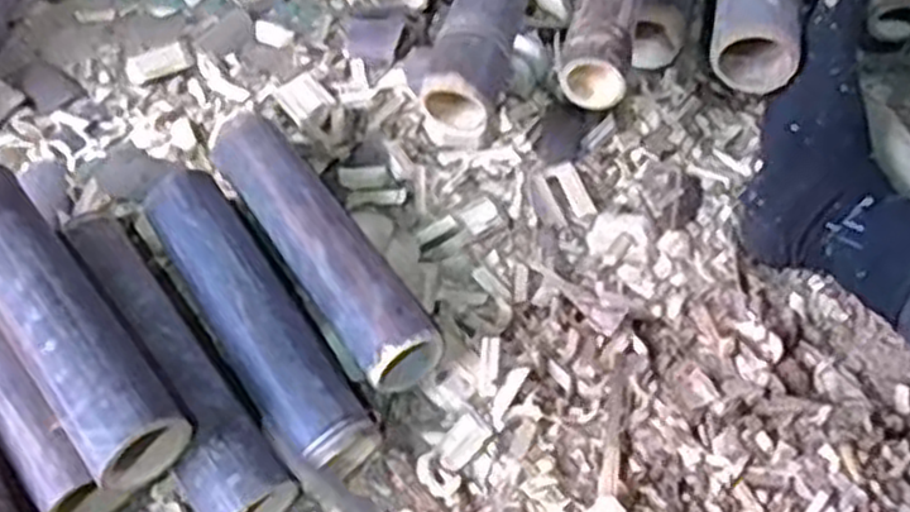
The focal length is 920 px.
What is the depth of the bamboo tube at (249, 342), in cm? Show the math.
Edges: (162, 177), (351, 470)
Physical size ≈ 25.1 cm
Apparent size = √((351 - 162)² + (470 - 177)²) = 349 px
Depth = focal length × physical size / apparent size = 920 × 25.1 / 349 = 66.2 cm
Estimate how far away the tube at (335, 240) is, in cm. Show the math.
Edges: (232, 115), (423, 381)
Physical size ≈ 24.8 cm
Apparent size = √((423 - 232)² + (381 - 115)²) = 327 px
Depth = focal length × physical size / apparent size = 920 × 24.8 / 327 = 69.8 cm
